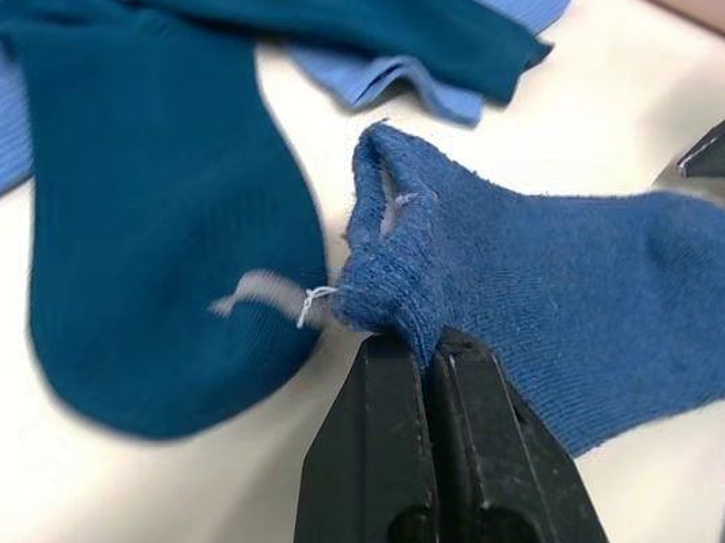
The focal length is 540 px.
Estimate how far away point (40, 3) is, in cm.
19.9
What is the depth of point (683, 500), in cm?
12.7
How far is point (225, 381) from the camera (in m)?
0.122
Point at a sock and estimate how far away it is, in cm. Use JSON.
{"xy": [180, 241], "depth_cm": 14.4}
